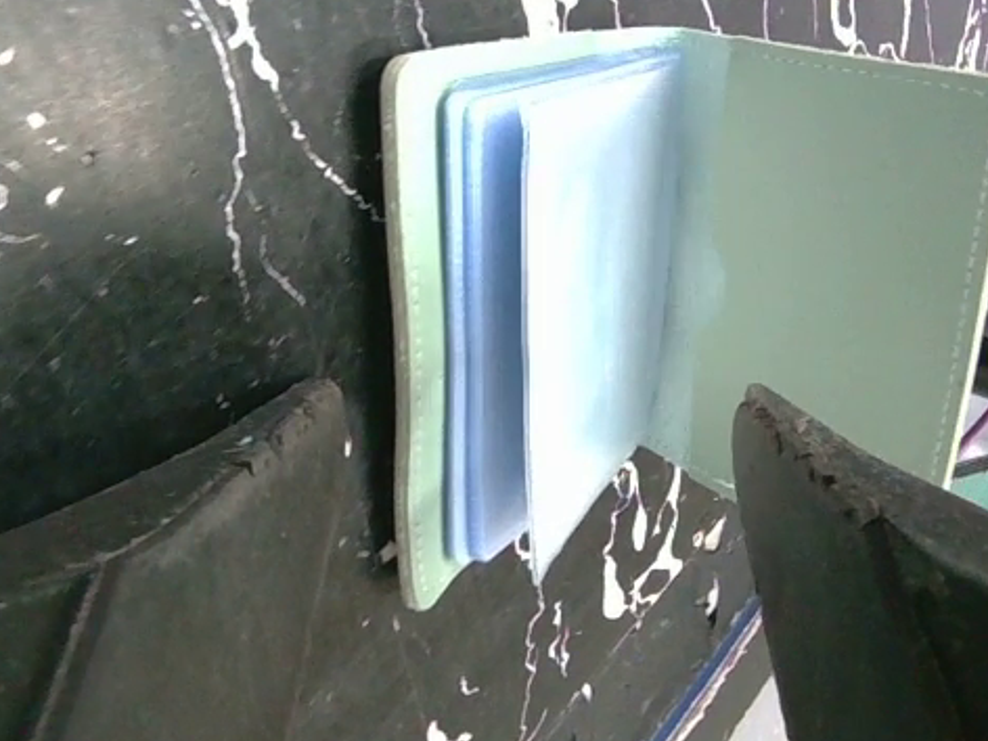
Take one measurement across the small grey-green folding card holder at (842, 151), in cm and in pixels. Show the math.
Real span ≈ 10.4 cm
Opposite edges: (699, 31), (714, 490)
Span in the image = √((714 - 699)² + (490 - 31)²) = 459 px
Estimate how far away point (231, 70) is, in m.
0.123
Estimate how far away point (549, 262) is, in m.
0.168
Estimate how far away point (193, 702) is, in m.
0.088
